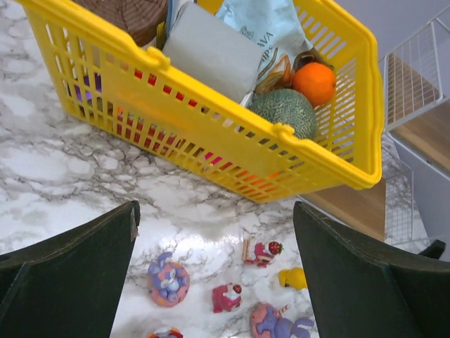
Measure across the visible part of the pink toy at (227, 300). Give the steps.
True span ~ 3.7 cm
Endpoints: (226, 285), (228, 311)
Apparent span = sqrt((228 - 226)**2 + (311 - 285)**2) = 26 px
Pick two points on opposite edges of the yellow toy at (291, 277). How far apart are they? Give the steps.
True span ~ 3.0 cm
Endpoints: (290, 269), (293, 287)
Apparent span = sqrt((293 - 290)**2 + (287 - 269)**2) = 18 px
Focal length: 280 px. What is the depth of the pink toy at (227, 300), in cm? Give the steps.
Distance = focal length * true span / apparent span = 280 * 3.7 / 26 = 39.8 cm
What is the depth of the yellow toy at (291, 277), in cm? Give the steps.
Distance = focal length * true span / apparent span = 280 * 3.0 / 18 = 46.7 cm
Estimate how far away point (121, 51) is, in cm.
25.0
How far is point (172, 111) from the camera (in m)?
0.335
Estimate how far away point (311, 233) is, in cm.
11.8
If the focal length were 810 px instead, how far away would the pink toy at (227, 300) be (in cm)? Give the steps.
Distance = focal length * true span / apparent span = 810 * 3.7 / 26 = 115.3 cm
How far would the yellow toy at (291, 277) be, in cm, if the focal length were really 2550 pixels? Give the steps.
Distance = focal length * true span / apparent span = 2550 * 3.0 / 18 = 425.0 cm
